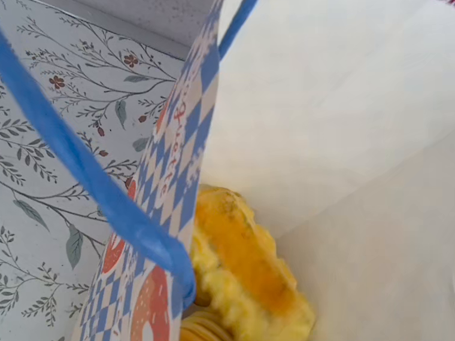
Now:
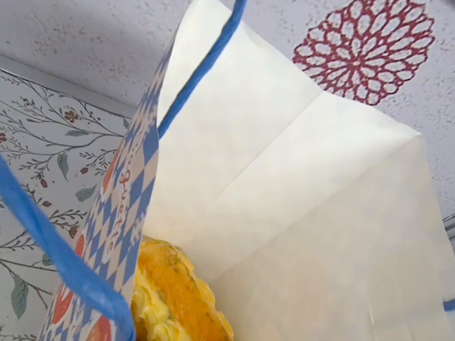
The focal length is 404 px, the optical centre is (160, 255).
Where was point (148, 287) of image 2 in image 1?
[198, 236]
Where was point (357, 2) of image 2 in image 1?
out of view
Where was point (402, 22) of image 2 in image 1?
out of view
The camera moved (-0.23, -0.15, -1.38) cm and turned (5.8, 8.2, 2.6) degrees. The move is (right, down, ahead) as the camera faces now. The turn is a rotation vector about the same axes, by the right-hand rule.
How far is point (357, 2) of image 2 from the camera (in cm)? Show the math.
Match in image 1: out of view, so can't triangulate
Estimated depth ≈ 44.1 cm
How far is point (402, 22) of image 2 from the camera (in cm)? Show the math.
Match in image 1: out of view, so can't triangulate
Estimated depth ≈ 45.9 cm
